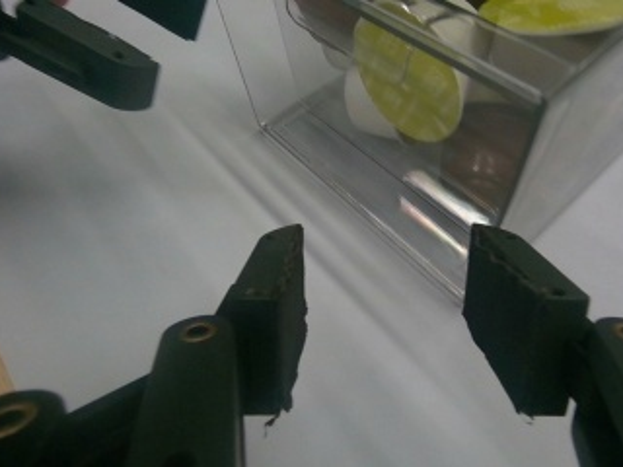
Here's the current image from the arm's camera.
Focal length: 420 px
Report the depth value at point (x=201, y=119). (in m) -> 0.267 m
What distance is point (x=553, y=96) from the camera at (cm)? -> 8.6 cm
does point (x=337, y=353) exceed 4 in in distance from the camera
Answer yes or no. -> Yes
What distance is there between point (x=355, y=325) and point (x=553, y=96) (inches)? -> 4.8 in
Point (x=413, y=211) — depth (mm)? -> 206 mm
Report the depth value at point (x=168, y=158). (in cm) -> 25.3 cm
